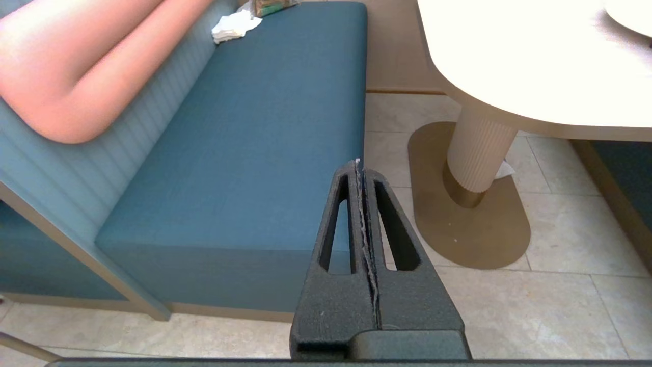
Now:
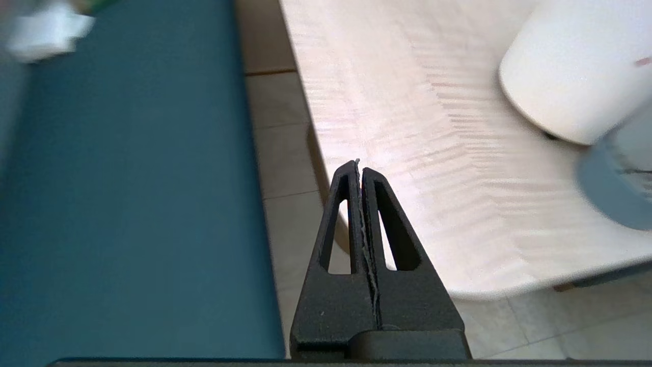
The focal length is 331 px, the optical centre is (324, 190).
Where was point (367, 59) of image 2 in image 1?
[473, 1]
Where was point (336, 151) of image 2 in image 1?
[436, 39]
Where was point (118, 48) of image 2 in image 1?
[276, 38]
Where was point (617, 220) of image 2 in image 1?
out of view
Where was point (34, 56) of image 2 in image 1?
[221, 38]
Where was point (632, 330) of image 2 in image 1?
out of view
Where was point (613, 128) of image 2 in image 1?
out of view
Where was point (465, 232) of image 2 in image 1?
[545, 88]
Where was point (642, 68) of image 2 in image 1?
out of view
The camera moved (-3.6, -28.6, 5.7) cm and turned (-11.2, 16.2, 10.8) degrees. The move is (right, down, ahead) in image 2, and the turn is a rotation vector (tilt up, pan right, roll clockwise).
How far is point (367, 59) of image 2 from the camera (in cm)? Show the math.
In image 1: (473, 1)
Lens distortion: small
Without the rotation = (473, 1) rotated by (11.2, -16.2, -10.8) degrees = (339, -97)
Parallax in y = -97 - 59 = -156 px
Pixels from centre = -97 - 190 = -287 px
Depth = (focal length * move down - pixels from centre * move ahead) / parallax = (331 * (-28.6) - (-287) * 5.7) / (-156) = (-9466.6 - (-1635.9)) / (-156) = -7830.7 / (-156) = 50.2 cm
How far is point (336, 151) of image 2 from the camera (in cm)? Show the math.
In image 1: (436, 39)
Lens distortion: small
Without the rotation = (436, 39) rotated by (11.2, -16.2, -10.8) degrees = (308, -50)
Parallax in y = -50 - 151 = -201 px
Pixels from centre = -50 - 190 = -240 px
Depth = (focal length * move down - pixels from centre * move ahead) / parallax = (331 * (-28.6) - (-240) * 5.7) / (-201) = (-9466.6 - (-1368)) / (-201) = -8098.6 / (-201) = 40.3 cm
